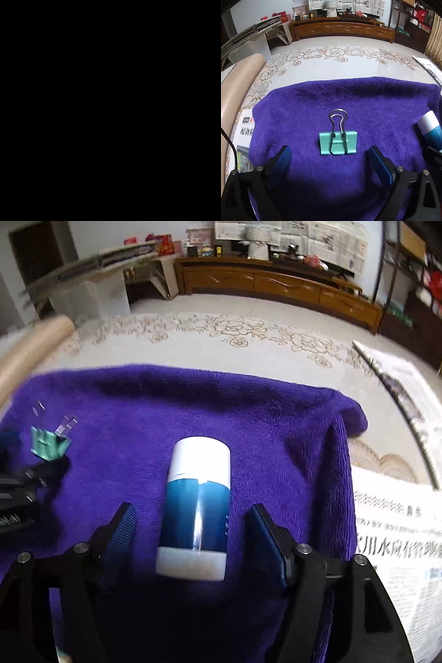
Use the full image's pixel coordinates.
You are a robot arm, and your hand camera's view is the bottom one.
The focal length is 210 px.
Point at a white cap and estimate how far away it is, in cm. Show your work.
Pixel: (200, 460)
Endpoints: (172, 458), (229, 464)
Size in the image = √((229 - 172)² + (464 - 458)²) = 57 px
Real size ≈ 3.2 cm
Distance from the camera = focal length · real size / size in the image = 210 · 3.2 / 57 = 11.8 cm
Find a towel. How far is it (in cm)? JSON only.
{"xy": [256, 411], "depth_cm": 15.2}
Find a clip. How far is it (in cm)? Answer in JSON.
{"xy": [49, 442], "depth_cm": 15.3}
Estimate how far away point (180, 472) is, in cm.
10.7
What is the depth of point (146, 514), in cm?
13.0
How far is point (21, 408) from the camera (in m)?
0.18
